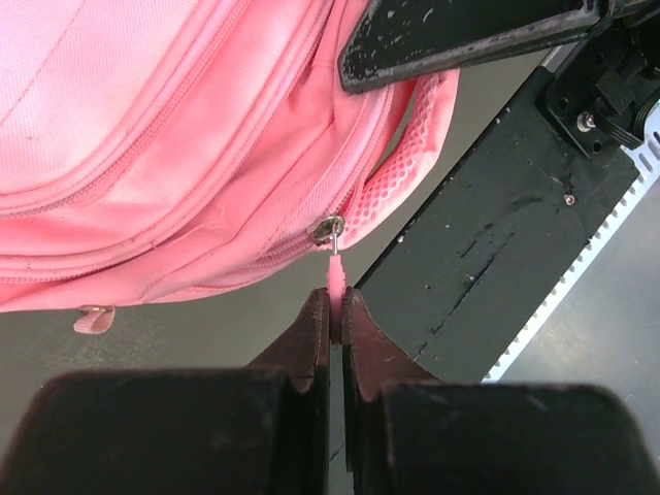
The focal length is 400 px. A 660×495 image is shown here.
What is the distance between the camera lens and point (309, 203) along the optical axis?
13.9 cm

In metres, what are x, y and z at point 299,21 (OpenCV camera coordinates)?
(-0.013, -0.085, 0.149)

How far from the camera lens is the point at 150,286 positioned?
0.465 feet

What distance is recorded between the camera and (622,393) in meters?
0.319

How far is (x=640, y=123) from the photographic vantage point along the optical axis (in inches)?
10.87

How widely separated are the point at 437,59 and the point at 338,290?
8.1cm

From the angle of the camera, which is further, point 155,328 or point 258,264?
point 155,328

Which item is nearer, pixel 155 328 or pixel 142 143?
pixel 142 143

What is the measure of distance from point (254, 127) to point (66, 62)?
60 millimetres

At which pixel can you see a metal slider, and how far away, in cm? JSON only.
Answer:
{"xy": [328, 227], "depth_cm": 13.9}

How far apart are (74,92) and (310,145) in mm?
77

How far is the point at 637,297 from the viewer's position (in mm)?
312

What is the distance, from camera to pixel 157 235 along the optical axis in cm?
13.8

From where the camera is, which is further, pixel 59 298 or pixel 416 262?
pixel 416 262

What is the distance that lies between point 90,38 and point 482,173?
225 mm

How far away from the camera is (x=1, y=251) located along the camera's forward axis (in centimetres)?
12.8

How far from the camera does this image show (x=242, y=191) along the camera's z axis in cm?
14.5

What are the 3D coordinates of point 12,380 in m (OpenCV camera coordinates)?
(-0.173, 0.071, 0.214)
